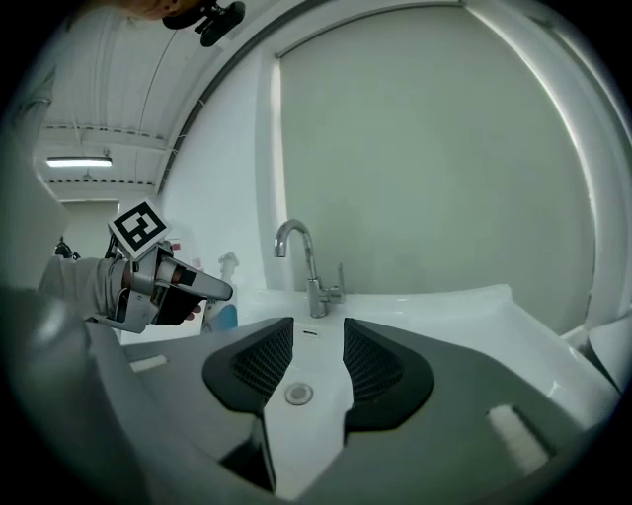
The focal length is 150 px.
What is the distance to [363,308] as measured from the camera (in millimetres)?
361

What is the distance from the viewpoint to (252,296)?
564 millimetres

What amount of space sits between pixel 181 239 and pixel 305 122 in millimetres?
1345

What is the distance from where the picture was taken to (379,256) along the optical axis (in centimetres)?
50.0

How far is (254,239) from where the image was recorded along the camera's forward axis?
58.3 centimetres

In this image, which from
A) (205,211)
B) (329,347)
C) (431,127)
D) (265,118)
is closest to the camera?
(329,347)

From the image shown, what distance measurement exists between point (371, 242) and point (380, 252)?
0.049 m

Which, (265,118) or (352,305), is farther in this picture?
(265,118)

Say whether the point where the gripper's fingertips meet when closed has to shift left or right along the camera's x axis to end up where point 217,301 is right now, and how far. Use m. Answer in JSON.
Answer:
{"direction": "left", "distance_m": 0.133}

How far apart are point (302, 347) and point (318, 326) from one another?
71 millimetres

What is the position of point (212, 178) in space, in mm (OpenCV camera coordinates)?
(-658, -423, 772)

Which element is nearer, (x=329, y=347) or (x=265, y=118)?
(x=329, y=347)

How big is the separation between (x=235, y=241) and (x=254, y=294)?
27.4 centimetres

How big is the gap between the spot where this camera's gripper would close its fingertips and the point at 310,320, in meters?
0.309

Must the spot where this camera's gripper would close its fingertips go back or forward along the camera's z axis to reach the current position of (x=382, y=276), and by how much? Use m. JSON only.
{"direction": "forward", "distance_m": 0.393}

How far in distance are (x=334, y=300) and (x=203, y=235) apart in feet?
3.164

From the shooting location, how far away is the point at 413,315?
0.291 m

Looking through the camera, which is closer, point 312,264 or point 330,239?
point 312,264

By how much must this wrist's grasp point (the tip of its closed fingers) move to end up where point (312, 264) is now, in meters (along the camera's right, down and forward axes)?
(-0.007, -0.003, 0.272)

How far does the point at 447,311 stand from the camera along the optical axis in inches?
9.95

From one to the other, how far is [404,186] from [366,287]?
0.380 m

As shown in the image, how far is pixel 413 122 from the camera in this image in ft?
1.276

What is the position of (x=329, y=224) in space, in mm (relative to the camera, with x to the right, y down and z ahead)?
(44, -84, 585)

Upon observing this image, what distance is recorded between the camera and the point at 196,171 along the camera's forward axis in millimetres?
947

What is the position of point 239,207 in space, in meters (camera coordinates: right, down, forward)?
(-0.360, -0.174, 0.625)

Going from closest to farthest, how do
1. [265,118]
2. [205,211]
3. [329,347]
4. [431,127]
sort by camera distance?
[329,347] → [431,127] → [265,118] → [205,211]

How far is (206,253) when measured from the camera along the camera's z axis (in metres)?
0.848
